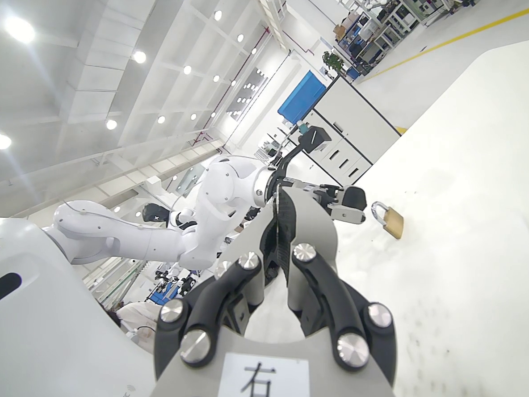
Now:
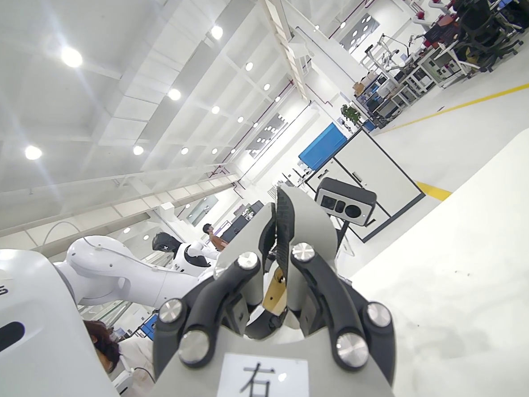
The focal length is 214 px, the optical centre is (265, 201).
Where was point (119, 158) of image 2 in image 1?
[94, 136]
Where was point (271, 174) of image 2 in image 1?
[256, 136]
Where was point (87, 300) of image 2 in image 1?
[79, 259]
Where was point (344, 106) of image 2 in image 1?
[326, 53]
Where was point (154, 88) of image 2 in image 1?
[116, 52]
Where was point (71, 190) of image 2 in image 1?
[51, 175]
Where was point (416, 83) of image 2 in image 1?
[399, 22]
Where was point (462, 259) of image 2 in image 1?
[415, 182]
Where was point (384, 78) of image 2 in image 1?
[366, 18]
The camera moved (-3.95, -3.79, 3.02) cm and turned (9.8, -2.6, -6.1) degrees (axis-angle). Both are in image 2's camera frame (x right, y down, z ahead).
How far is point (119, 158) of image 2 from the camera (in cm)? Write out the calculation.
Match in image 1: (94, 136)
Lens distortion: too large to triangulate
Estimated depth ≈ 423.1 cm
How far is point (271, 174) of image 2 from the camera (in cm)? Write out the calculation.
Match in image 1: (256, 136)
Lens distortion: small
With the camera's turn undone = (256, 136) rotated by (-9.8, 2.6, 6.1) degrees = (271, 174)
Shift in x = 271 − 271 = 0 px, too small to triangulate
Estimated depth ≈ 625.9 cm
